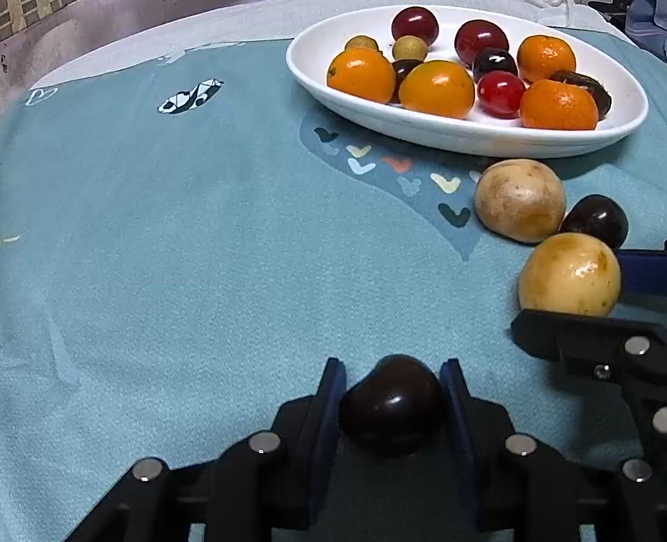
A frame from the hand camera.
**Question:** Guess how far point column 564, row 61 is from the lens. [mm] Answer in a sentence.
**Answer:** Along the camera's viewing axis, point column 564, row 61 is 214 mm out.

**Question:** Give the depth of point column 606, row 137 relative to the camera. [mm] Answer in a sentence.
**Answer:** In camera coordinates, point column 606, row 137 has a depth of 149 mm.

**Question:** Between point column 358, row 127 and point column 230, row 297, what's closest to the camera? Answer in a sentence.
**Answer:** Measured from the camera, the closer of point column 358, row 127 and point column 230, row 297 is point column 230, row 297.

**Question:** Kindly provide the distance between point column 606, row 137 and point column 230, row 297. [mm] Answer in a sentence.
**Answer:** In the real scene, point column 606, row 137 and point column 230, row 297 are separated by 187 mm, point to point.

**Question:** From where this photo was taken, how far away is point column 556, row 337, in mm? Tell me briefly.
**Answer:** Point column 556, row 337 sits 106 mm from the camera.

**Question:** Could you estimate how far point column 216, row 272 is from the camera, in mm? Answer in a sentence.
**Answer:** The estimated depth of point column 216, row 272 from the camera is 159 mm.

